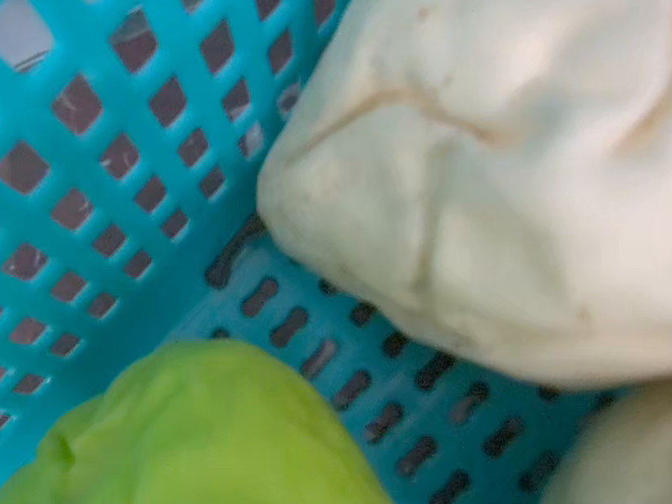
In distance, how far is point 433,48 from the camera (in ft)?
0.23

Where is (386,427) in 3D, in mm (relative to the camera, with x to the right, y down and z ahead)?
(9, 34, 121)

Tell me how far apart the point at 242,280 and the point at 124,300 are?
0.090 ft

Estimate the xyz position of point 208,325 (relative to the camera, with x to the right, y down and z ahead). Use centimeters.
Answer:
(-2.8, 1.5, 11.8)

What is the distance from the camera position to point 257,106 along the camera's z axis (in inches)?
3.90

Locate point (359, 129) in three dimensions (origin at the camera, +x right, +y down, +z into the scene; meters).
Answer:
(0.002, -0.015, 0.077)

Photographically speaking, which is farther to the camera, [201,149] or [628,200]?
[201,149]

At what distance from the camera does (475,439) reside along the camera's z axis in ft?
0.40

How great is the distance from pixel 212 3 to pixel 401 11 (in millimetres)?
24

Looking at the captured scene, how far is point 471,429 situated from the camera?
12.1 centimetres

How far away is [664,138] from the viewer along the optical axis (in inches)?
2.47

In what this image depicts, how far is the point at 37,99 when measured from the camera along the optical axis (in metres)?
0.06

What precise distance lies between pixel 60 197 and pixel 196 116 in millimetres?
25

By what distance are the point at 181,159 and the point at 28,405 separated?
56mm

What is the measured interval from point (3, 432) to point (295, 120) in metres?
0.08

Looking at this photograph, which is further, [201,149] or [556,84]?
[201,149]

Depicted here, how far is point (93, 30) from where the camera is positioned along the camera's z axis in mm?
63

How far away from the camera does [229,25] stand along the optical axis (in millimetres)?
82

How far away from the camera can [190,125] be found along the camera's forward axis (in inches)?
3.45
